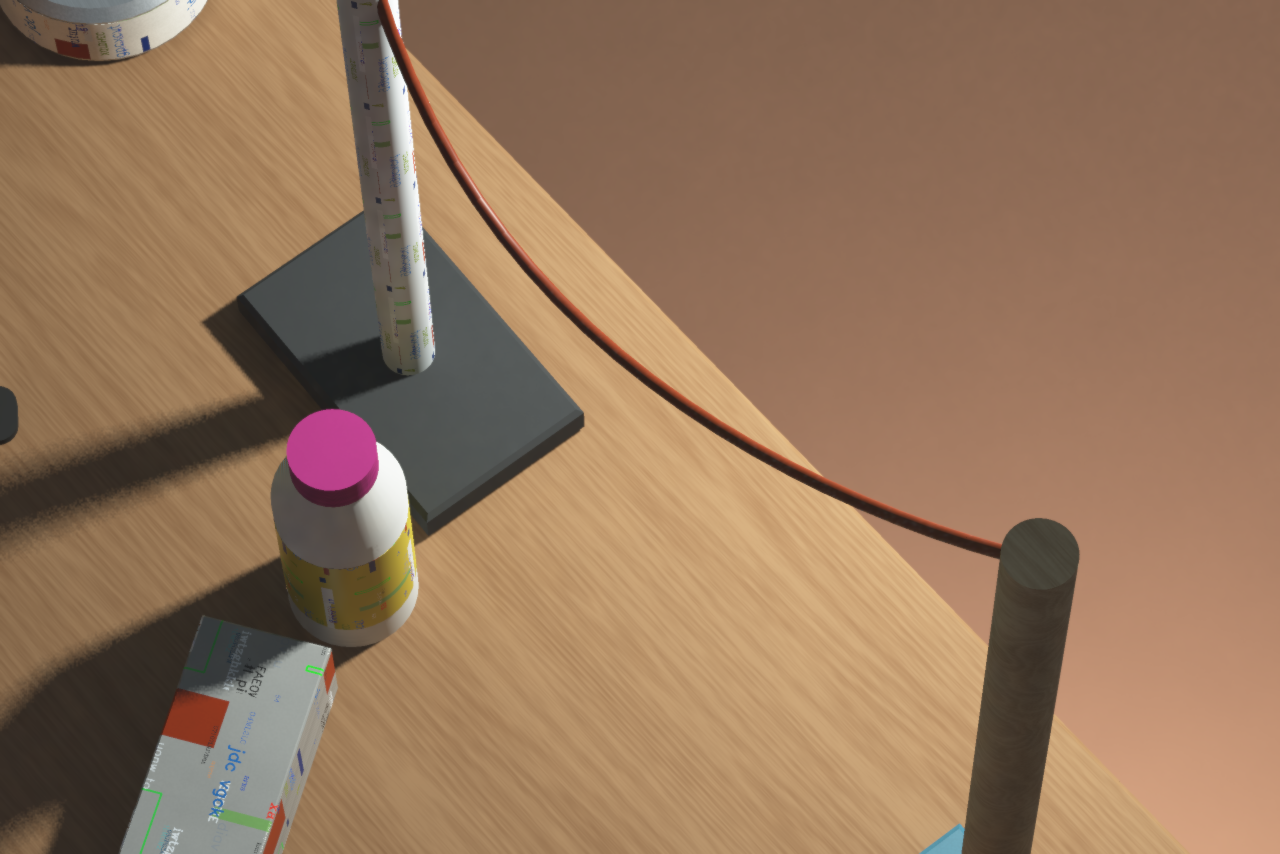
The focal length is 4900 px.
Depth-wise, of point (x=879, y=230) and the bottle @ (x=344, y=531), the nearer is the bottle @ (x=344, y=531).
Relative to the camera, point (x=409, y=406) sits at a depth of 1.74 m.
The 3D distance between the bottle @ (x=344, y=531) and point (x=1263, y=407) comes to 0.91 m.
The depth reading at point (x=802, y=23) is 2.55 m.
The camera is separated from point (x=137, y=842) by 1.64 m.
